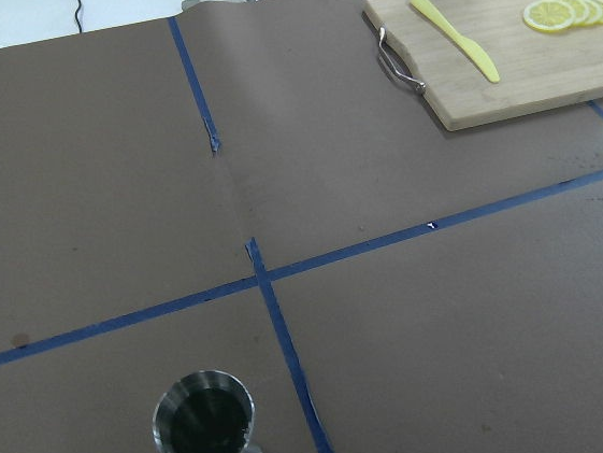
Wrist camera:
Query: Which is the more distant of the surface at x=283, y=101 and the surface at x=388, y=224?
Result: the surface at x=283, y=101
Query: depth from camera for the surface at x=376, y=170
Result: ~0.484 m
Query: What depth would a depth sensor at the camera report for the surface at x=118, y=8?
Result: ~0.825 m
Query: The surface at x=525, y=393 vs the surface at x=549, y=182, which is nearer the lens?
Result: the surface at x=525, y=393
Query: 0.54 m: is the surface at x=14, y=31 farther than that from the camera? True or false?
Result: true
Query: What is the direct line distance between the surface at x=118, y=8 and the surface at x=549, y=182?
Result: ~0.718 m
